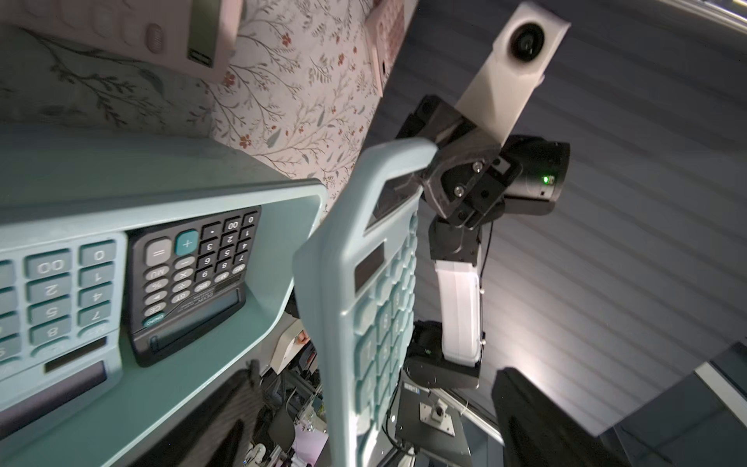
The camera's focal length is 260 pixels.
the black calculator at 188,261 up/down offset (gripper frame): down 3.9cm
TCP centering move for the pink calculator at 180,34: left 14.5cm; up 12.4cm
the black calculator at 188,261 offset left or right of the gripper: left 16.5cm
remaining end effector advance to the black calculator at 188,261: 13.6cm
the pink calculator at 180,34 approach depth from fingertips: 17.7cm
